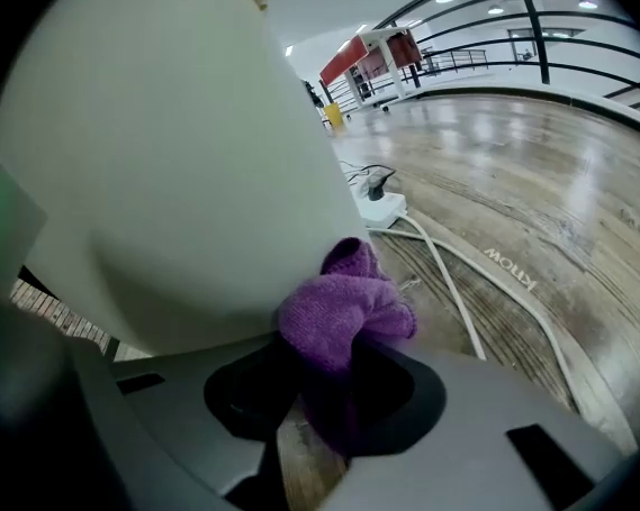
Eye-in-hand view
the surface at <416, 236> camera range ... 26 centimeters
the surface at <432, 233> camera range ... 25 centimeters
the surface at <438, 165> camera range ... 36 centimeters
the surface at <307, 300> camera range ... 9 centimeters
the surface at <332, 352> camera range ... 8 centimeters
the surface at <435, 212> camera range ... 27 centimeters
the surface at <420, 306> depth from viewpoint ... 19 centimeters
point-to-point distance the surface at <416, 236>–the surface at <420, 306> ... 12 centimeters
